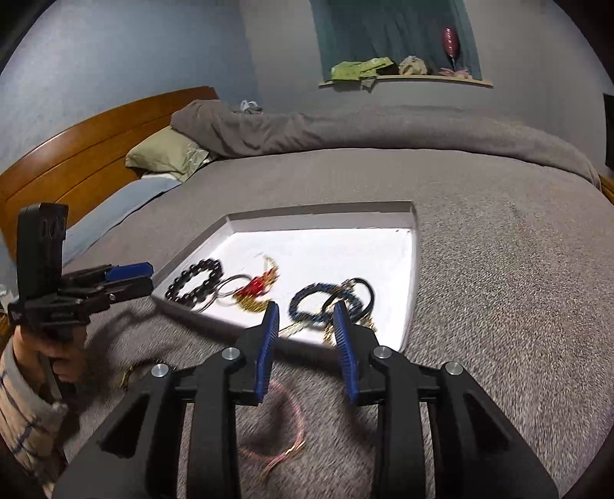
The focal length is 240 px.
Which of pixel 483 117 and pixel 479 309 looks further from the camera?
pixel 483 117

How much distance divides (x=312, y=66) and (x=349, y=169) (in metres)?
1.941

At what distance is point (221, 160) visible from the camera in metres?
1.051

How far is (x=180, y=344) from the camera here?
0.205 m

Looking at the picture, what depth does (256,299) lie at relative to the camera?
0.236 metres

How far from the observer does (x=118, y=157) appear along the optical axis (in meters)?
0.919

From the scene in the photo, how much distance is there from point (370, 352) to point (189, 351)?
18.7cm

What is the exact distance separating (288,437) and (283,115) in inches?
40.59

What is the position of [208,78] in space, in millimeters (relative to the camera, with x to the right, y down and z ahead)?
(-790, -1444, 1445)

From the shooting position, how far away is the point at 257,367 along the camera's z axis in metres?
0.073

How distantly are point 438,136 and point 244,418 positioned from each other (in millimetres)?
761

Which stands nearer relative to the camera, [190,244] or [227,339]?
[227,339]

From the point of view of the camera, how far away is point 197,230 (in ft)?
1.423

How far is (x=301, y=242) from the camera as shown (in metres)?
0.305

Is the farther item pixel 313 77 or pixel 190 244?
pixel 313 77

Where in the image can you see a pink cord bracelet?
(288, 434)

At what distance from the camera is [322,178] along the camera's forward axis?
52.4cm

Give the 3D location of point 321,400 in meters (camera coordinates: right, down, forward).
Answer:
(0.012, 0.096, 0.132)
